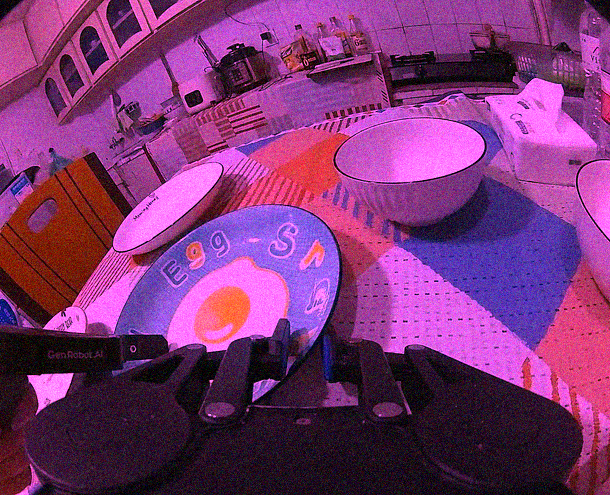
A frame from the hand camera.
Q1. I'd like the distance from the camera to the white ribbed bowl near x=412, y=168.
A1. Approximately 23.6 centimeters

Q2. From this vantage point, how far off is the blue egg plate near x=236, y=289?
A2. Approximately 21.3 centimeters

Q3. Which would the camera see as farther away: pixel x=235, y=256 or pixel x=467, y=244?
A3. Pixel x=235, y=256

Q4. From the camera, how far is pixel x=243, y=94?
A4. Approximately 121.7 centimeters

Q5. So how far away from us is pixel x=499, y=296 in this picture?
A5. Approximately 14.6 centimeters

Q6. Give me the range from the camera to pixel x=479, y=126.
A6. Approximately 28.9 centimeters

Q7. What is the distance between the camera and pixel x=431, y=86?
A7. Approximately 91.7 centimeters

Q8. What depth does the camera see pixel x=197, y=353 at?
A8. Approximately 8.5 centimeters

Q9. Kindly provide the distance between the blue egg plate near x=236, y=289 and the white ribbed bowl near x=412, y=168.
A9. Approximately 18.6 centimeters

